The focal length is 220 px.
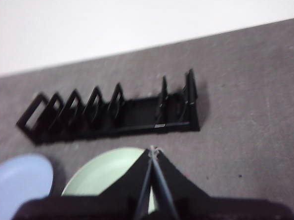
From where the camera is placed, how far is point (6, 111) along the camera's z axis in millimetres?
721

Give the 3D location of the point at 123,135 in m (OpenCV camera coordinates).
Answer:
(-0.053, 0.058, 0.498)

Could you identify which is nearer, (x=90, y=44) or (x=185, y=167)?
(x=185, y=167)

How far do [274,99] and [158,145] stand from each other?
0.842 ft

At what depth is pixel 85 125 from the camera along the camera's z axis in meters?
0.546

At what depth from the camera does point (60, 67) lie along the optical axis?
0.856 meters

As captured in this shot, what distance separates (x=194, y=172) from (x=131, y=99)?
0.820 feet

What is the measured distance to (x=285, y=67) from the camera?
0.515 m

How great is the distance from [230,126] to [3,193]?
0.483 m

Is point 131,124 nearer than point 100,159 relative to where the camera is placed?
No

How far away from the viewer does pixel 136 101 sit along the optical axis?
0.555 m

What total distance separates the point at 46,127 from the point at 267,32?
66.3cm

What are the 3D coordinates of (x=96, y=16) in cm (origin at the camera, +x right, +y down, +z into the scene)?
(-16.4, -30.7, 73.6)

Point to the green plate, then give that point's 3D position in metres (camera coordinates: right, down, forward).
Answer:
(111, 173), at (-0.069, 0.125, 0.438)

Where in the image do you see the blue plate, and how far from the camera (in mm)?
[19,183], 481 mm

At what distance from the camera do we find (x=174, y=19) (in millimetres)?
712

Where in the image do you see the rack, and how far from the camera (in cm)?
(111, 112), 48.4 cm

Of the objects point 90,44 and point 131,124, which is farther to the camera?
point 90,44

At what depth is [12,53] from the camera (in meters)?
0.878

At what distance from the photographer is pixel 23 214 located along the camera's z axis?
2.08 inches
